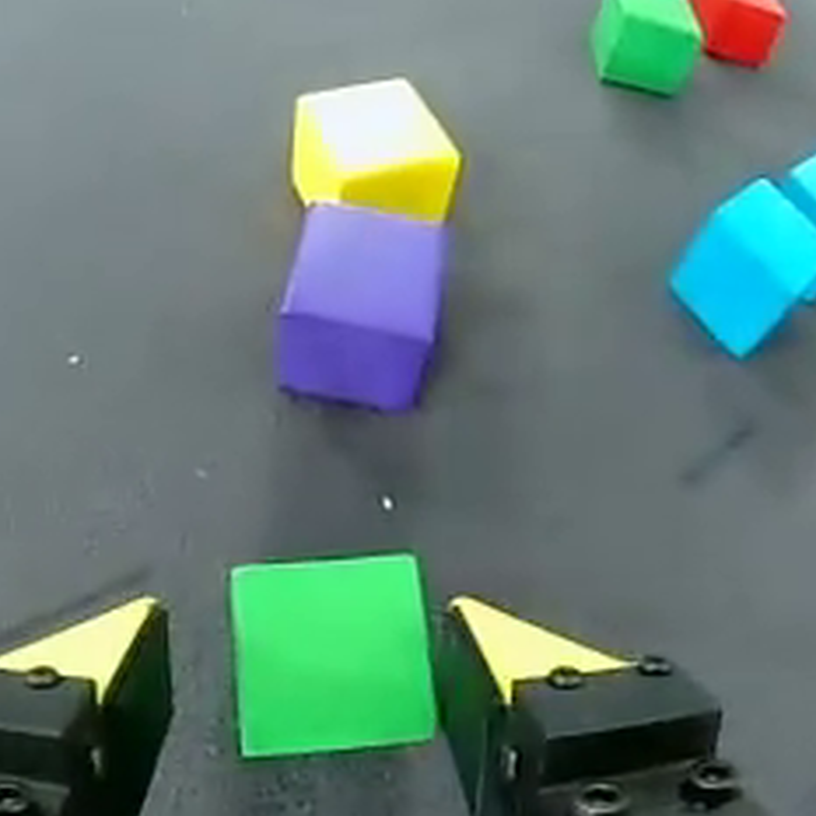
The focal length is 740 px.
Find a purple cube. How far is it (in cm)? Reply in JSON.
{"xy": [358, 316], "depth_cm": 13.8}
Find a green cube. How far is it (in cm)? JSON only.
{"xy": [334, 649], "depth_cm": 10.5}
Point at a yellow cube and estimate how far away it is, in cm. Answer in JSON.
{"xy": [372, 148], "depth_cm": 16.2}
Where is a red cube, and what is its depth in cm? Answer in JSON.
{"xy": [740, 15], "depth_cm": 24.1}
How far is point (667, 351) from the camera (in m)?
0.177
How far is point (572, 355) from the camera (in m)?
0.174
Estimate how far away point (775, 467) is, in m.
0.161
